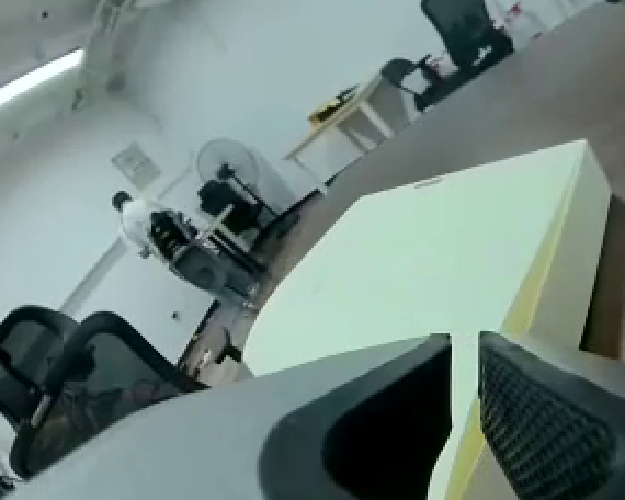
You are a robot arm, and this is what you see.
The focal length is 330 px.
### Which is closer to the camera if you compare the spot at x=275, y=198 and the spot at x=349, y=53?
the spot at x=349, y=53

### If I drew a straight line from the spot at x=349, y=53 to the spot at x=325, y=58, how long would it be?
0.9 feet

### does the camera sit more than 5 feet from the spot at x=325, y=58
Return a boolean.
true

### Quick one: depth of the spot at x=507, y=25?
6.1 feet

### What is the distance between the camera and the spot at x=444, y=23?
5.8 feet

